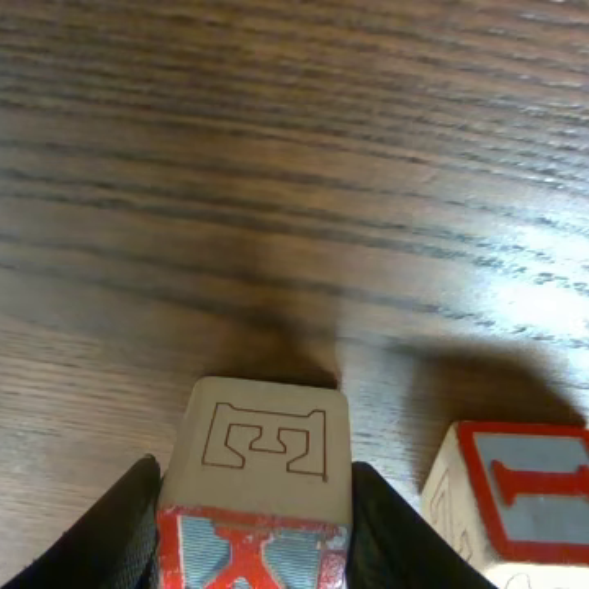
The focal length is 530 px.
Q: Does the red-bordered block near <529, 475> lie closer than 0.03 m to the tips of the claw?
A: No
